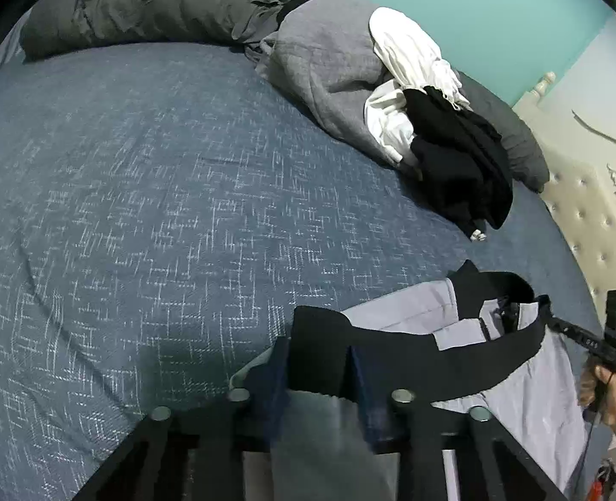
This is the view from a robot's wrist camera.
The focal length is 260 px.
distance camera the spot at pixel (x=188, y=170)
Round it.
0.19 meters
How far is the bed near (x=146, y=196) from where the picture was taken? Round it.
0.16 meters
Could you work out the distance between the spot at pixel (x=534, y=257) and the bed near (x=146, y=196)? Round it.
0.74 meters
